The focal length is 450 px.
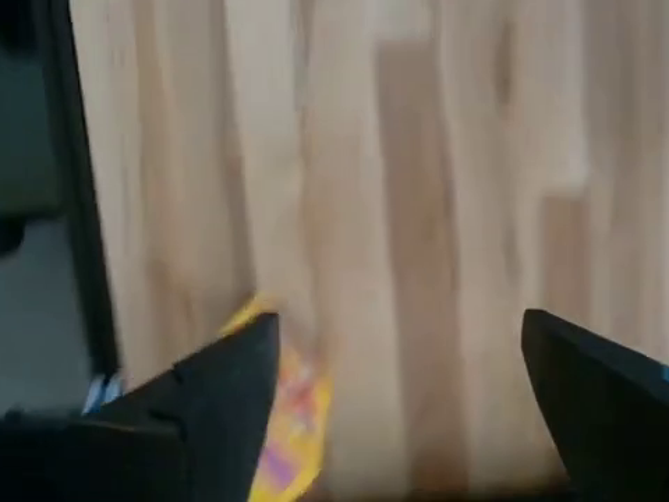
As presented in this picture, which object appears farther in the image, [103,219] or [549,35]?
[103,219]

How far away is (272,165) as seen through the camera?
0.942 feet

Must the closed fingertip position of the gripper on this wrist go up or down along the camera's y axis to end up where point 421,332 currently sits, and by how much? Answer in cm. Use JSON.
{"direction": "down", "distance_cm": 3.5}

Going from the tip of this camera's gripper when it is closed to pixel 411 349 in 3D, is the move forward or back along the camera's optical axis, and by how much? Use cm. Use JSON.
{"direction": "forward", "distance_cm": 18.6}

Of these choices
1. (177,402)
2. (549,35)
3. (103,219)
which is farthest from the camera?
(103,219)

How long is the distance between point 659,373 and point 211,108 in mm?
275

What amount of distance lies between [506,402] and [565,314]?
0.231ft

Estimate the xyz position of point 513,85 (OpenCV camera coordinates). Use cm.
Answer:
(11.2, -10.4, 27.5)

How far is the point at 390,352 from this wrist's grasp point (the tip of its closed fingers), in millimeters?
194

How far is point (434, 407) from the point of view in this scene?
0.974 ft

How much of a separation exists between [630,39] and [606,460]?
0.294 meters

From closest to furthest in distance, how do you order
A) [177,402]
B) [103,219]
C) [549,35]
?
[177,402], [549,35], [103,219]

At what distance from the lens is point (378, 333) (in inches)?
11.57

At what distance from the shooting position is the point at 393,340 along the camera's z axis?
294 mm

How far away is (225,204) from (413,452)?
20.6 cm

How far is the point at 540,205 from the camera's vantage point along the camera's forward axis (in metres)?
0.281

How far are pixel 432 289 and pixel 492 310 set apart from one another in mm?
42

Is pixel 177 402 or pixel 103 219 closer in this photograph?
pixel 177 402

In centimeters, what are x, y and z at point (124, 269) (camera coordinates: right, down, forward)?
(-13.5, 1.2, 29.8)

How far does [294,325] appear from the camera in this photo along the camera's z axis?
0.972 feet

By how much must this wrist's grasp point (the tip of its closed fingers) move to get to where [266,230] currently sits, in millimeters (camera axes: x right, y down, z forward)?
(-60, -32, 183)

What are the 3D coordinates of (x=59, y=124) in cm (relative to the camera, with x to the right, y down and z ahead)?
(-17.1, -7.9, 29.0)

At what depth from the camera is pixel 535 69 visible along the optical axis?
0.273m

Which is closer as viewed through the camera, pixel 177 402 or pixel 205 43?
pixel 177 402

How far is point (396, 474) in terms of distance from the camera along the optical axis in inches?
11.91

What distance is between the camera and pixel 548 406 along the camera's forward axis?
3.57 inches

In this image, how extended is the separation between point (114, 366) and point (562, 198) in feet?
1.019
